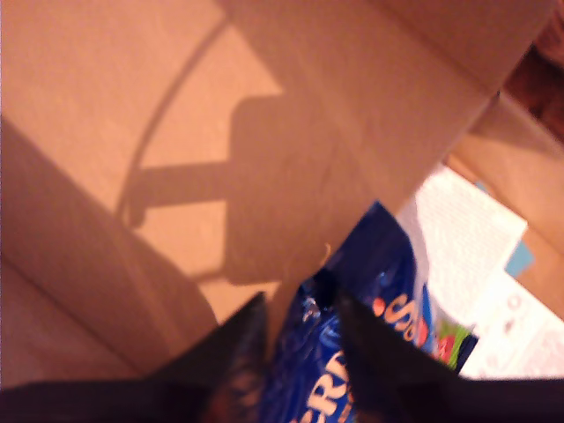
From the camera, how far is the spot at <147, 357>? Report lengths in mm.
158 mm
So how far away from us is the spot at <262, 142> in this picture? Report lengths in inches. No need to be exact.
7 in
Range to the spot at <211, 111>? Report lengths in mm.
168 mm
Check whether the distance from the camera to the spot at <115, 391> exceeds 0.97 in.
yes
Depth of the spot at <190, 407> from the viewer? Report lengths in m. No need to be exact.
0.06 m
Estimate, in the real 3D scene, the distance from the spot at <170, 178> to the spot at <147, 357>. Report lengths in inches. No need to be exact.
3 in
